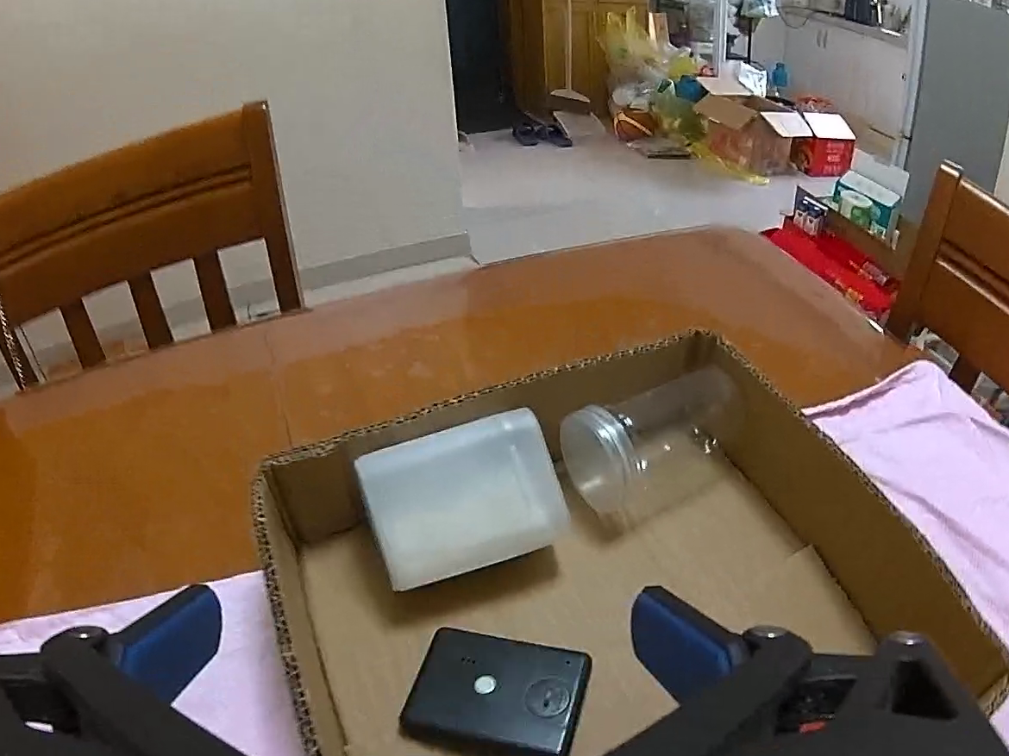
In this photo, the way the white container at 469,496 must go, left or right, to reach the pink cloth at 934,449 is right.
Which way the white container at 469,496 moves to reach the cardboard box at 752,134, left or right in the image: right.
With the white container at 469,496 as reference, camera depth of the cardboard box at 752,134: farther.
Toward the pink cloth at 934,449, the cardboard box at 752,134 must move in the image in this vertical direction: down.
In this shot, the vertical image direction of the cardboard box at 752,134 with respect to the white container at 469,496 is up.
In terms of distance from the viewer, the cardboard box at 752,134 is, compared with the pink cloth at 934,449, farther.
